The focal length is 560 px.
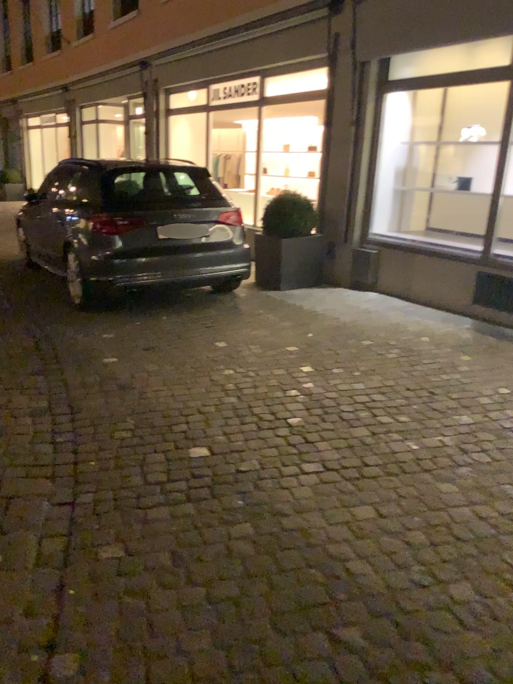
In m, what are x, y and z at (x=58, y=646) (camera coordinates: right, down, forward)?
(-0.58, 0.92, 1.65)

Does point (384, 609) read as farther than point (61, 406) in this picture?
No

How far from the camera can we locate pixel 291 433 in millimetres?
2961

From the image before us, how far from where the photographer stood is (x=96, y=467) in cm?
262

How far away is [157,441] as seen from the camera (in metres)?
2.88

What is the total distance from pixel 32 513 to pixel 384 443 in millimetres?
1664

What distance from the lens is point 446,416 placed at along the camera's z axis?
3.15m

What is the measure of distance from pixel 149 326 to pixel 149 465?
232 cm

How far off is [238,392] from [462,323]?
7.96 feet

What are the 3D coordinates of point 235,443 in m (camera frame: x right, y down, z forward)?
(-0.10, 0.55, 2.85)

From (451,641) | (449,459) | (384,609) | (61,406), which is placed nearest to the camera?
(451,641)

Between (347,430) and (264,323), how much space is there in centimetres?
205

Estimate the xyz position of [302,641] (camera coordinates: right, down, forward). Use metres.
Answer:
(0.14, 0.90, 1.66)

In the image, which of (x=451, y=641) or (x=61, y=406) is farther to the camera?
(x=61, y=406)

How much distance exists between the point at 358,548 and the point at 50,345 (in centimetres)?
304

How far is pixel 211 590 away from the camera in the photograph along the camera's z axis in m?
1.86

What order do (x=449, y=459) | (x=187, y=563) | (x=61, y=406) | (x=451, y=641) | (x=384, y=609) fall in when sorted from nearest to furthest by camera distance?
1. (x=451, y=641)
2. (x=384, y=609)
3. (x=187, y=563)
4. (x=449, y=459)
5. (x=61, y=406)

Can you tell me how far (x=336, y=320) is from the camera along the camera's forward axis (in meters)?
4.98

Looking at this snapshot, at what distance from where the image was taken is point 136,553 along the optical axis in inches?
80.4

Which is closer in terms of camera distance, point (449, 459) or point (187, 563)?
point (187, 563)

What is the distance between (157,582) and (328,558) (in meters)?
0.60

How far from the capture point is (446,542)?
211cm

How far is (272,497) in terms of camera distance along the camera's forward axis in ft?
7.85
